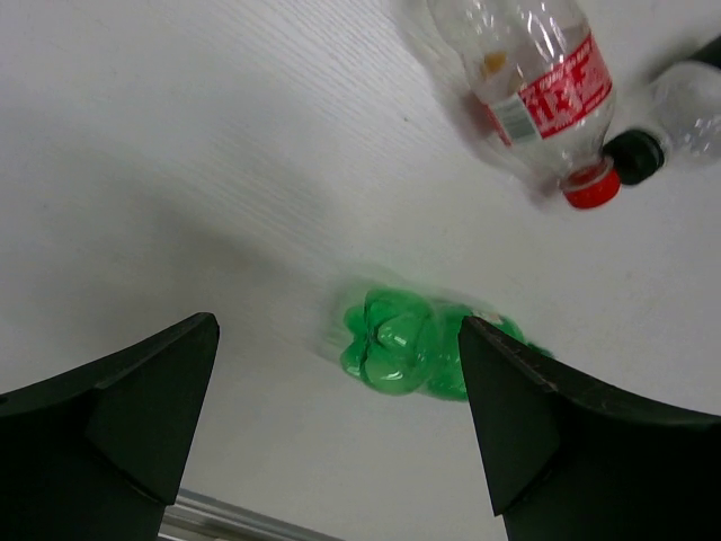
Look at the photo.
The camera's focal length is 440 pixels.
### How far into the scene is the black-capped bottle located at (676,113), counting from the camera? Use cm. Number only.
26.4

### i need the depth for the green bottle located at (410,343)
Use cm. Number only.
23.6

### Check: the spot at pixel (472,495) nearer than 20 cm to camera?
No.

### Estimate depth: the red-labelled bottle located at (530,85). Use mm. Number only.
212

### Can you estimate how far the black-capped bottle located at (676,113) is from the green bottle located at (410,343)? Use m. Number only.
0.214

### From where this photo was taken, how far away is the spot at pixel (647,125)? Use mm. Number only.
290

